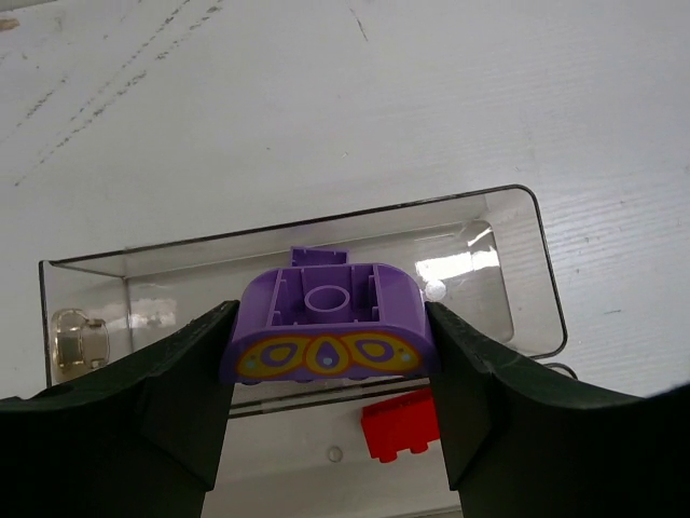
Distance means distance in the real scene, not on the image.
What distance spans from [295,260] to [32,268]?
166 mm

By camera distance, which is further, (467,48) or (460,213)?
(467,48)

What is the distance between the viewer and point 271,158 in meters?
0.257

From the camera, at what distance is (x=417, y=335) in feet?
0.357

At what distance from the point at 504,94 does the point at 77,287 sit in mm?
263

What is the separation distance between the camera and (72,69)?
0.269m

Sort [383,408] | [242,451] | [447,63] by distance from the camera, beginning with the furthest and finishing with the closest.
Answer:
[447,63], [242,451], [383,408]

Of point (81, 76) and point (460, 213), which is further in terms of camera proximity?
point (81, 76)

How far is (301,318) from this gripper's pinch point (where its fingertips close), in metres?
0.022

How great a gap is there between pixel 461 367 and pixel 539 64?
0.238 m

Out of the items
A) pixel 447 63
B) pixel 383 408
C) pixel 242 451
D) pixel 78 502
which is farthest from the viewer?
pixel 447 63

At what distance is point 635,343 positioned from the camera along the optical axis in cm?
23.7

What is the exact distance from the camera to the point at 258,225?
25.2cm

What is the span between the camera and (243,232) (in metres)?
0.195

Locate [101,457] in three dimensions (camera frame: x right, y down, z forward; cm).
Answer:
(-3.8, 3.0, 6.4)

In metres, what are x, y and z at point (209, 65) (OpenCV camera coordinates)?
(-0.088, -0.127, 0.266)

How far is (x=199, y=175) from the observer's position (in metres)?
0.257

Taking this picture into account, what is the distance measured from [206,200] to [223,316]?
148mm

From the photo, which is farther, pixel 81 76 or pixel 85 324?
pixel 81 76

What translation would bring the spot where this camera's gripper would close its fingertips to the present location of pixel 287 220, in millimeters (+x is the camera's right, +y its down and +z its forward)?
(-30, -43, 102)

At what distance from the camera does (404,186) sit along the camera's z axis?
0.828 feet

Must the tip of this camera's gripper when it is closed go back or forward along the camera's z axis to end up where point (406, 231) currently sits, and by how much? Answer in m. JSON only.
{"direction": "forward", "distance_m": 0.099}

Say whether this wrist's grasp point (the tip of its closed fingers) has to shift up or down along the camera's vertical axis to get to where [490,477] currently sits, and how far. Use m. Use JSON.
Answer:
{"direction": "down", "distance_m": 0.024}

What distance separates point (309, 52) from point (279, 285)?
19.8 centimetres

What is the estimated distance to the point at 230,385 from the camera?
12.9 cm

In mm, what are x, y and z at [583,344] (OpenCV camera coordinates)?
(134, 45, 238)

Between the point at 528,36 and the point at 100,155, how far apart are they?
0.278 meters
